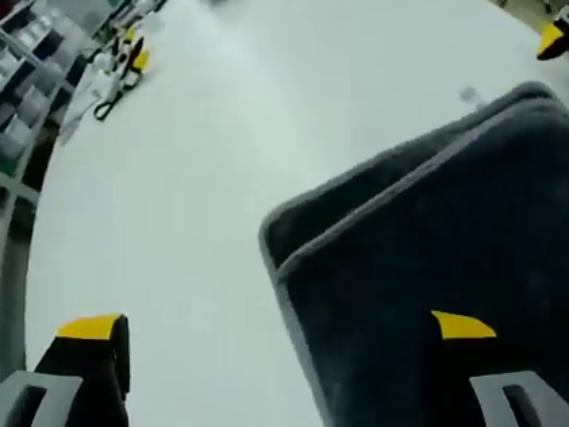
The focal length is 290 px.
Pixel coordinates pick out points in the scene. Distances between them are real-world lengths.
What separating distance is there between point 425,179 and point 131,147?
0.484 meters

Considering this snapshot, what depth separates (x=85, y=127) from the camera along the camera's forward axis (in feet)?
2.231

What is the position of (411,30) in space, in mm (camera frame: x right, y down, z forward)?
(168, -231, 288)

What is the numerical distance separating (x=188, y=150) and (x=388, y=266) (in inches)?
12.03

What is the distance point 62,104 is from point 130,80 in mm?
3139

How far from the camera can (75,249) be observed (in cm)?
44.9

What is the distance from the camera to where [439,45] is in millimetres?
263

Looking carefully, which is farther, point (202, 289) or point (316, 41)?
point (316, 41)

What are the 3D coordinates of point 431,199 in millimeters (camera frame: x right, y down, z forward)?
(118, -10, 208)

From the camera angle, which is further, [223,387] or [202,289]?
[202,289]

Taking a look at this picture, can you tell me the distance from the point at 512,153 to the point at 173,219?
1.234 ft

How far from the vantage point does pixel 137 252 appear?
13.98 inches

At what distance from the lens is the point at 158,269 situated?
325 mm

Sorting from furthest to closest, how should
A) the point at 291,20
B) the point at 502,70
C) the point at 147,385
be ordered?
the point at 291,20
the point at 147,385
the point at 502,70

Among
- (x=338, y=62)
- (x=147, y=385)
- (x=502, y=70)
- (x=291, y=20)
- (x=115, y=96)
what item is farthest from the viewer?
(x=115, y=96)

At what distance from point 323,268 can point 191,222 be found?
17.9 cm

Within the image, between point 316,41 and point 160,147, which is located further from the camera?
point 160,147

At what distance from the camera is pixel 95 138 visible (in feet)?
1.954

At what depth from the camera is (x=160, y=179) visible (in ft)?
1.277

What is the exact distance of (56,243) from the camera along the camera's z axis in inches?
19.91

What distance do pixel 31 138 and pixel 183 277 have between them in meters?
2.546

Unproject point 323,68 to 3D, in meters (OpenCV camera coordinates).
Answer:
(0.051, -0.182, 0.327)

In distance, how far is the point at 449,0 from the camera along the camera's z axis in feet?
0.910
